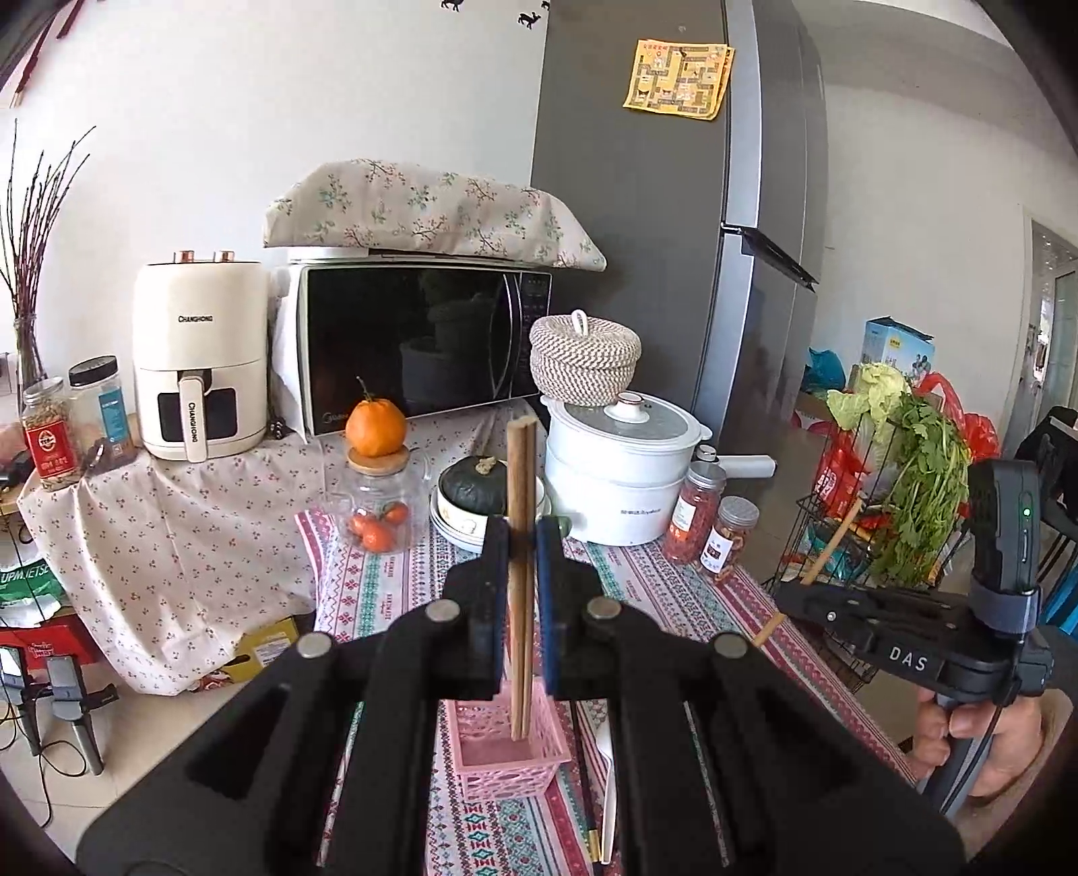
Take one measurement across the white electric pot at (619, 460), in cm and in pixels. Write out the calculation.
True size ≈ 21.8 cm
Edge pixels: (625, 392), (632, 544)
Size in the image = √((632 − 625)² + (544 − 392)²) = 152 px
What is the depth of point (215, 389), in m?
0.463
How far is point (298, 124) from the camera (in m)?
0.579
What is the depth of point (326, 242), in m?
0.419
